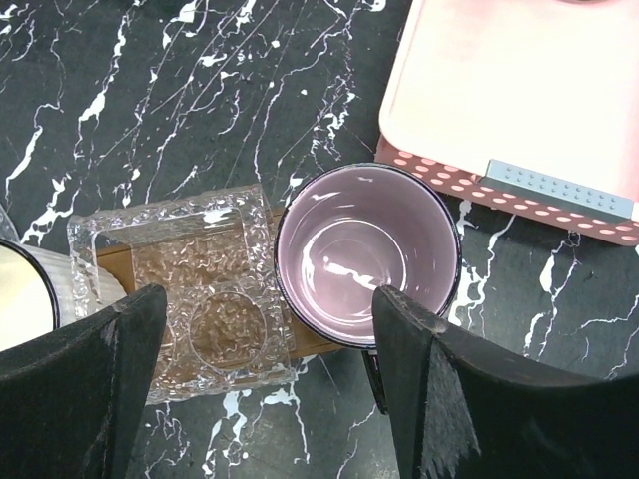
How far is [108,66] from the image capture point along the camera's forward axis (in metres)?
0.344

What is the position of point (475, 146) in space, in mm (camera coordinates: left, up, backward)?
(-117, 70, -333)

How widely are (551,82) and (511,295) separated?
16.9cm

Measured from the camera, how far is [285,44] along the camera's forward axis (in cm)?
35.0

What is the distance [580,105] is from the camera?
0.342m

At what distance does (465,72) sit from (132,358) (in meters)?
0.328

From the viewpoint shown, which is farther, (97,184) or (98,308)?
(97,184)

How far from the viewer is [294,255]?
0.758ft

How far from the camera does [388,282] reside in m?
0.282

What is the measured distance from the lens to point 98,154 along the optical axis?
1.083 ft

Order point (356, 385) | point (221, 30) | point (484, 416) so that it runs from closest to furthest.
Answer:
point (484, 416), point (356, 385), point (221, 30)

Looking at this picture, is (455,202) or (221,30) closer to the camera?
(455,202)

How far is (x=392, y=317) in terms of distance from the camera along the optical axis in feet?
0.402

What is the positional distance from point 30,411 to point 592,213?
27.0 cm

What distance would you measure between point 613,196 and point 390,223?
0.118 metres

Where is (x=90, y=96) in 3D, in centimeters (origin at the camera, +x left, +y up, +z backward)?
(18.6, 11.7, -33.9)

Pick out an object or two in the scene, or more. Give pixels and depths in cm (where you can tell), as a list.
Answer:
- pink basket [544, 90]: 34.4 cm
- lilac mug [364, 254]: 28.5 cm
- clear textured holder [205, 289]

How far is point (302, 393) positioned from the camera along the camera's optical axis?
0.302 m
